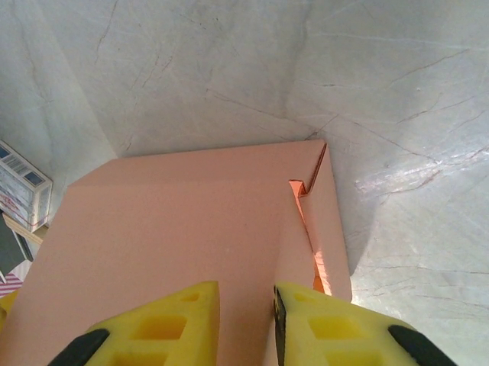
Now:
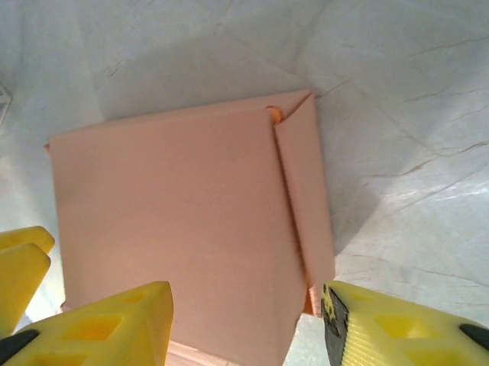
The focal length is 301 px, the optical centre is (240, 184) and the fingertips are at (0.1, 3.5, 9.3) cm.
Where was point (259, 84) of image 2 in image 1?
[257, 132]
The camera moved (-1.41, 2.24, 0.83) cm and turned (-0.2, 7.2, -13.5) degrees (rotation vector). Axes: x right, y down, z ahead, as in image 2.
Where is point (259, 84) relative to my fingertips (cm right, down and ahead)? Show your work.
Match in image 1: (257, 132)
Lens distortion: small
Corrected for the turn = (257, 132) rotated by (0.2, -7.2, 13.5) degrees = (231, 132)
Parallax in y = 132 - 84 = 48 px
Pixels from centre = 132 - 184 = -52 px
Depth = (focal length * move down - pixels from centre * move ahead) / parallax = (301 * 2.24 - (-52) * 0.83) / 48 = (674.24 - (-43.16)) / 48 = 717.4 / 48 = 14.9 cm
Right of the camera = (x - centre x) * depth / focal length = (259 - 240) * 14.9 / 301 = 0.9 cm
Down from the camera = (y - centre y) * depth / focal length = (84 - 184) * 14.9 / 301 = -5.0 cm
Offset = (right, down, depth) - fingertips = (0.9, -5.0, 14.9) - (0.1, 3.5, 9.3) = (0.8, -8.5, 5.6) cm
Between the fingers? no
